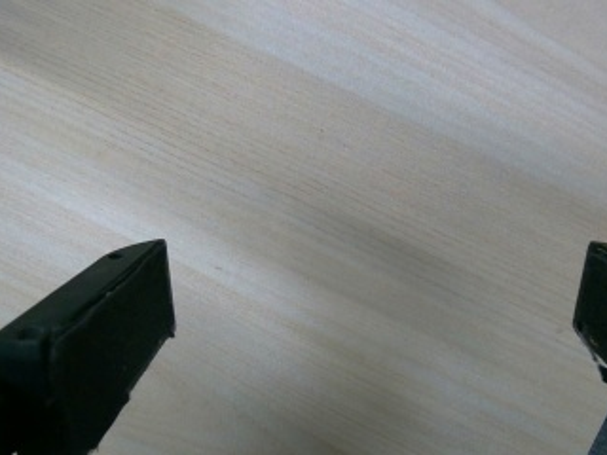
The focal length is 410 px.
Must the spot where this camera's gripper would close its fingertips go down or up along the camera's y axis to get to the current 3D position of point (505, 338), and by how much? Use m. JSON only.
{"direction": "down", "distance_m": 0.032}

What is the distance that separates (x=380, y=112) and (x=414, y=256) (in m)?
0.052

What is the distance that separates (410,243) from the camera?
14.2 centimetres

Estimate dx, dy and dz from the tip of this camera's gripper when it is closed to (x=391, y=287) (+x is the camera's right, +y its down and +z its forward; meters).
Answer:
(0.014, 0.015, 0.032)

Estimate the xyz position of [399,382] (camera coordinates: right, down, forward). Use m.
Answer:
(0.034, 0.055, 0.144)

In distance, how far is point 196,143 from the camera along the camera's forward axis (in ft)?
0.491

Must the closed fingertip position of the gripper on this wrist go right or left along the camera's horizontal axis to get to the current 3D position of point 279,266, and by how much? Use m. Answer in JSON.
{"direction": "left", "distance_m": 0.026}

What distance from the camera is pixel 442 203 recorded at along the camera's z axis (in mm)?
140

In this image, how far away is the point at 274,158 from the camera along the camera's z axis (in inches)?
5.77

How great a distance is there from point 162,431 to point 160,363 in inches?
1.01

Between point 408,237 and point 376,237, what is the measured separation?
0.037 ft

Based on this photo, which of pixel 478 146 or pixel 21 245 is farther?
pixel 21 245

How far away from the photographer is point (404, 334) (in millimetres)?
143

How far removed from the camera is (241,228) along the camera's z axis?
14.9 centimetres

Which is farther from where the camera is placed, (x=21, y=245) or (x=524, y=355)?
(x=21, y=245)

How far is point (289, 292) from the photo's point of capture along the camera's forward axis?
0.484 feet

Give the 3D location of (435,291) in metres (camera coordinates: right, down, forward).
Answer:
(0.046, 0.022, 0.141)

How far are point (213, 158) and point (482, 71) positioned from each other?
0.323ft

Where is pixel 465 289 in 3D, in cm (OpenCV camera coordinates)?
(5.7, 2.2, 14.0)

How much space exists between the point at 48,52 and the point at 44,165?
0.134ft

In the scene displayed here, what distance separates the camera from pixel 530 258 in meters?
0.137

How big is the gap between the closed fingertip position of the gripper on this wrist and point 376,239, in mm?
33

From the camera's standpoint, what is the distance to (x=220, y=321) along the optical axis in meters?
0.151

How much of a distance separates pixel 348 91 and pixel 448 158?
42mm
